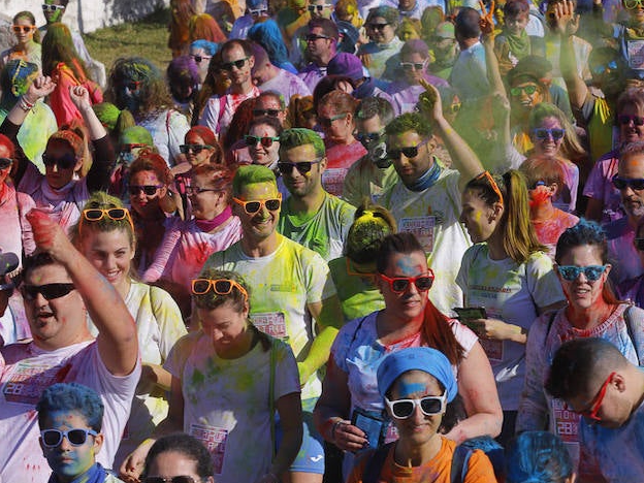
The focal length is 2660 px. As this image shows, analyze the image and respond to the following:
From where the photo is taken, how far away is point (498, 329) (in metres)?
10.9

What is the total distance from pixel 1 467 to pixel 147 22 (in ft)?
92.2

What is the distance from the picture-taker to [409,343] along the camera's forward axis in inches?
392

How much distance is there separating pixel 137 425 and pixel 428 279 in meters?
1.56

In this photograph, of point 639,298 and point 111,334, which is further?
point 639,298

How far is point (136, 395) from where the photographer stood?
10.9m

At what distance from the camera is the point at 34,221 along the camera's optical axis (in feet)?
25.5

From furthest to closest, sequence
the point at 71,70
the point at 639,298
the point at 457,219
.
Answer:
the point at 71,70
the point at 457,219
the point at 639,298

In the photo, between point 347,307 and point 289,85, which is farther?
point 289,85

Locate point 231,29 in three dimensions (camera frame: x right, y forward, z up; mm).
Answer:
(-921, 27097, 2164)

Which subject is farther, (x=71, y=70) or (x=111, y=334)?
(x=71, y=70)

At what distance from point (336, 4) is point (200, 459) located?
1798cm

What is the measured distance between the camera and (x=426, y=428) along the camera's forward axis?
331 inches

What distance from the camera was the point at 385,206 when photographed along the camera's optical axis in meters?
13.4

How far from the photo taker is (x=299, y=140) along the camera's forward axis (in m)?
13.3

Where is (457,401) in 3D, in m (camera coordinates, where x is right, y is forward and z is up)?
(0.50, 9.79, -0.59)

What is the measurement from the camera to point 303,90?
19.7 m

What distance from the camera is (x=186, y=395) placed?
10405 millimetres

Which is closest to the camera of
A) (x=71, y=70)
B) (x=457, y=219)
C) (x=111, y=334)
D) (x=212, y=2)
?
(x=111, y=334)

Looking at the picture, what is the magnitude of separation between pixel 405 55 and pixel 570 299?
9843 millimetres

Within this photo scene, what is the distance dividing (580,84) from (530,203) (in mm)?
5260

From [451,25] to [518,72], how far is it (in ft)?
16.5

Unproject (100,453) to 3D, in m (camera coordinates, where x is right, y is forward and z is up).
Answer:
(-0.78, 9.39, -0.75)
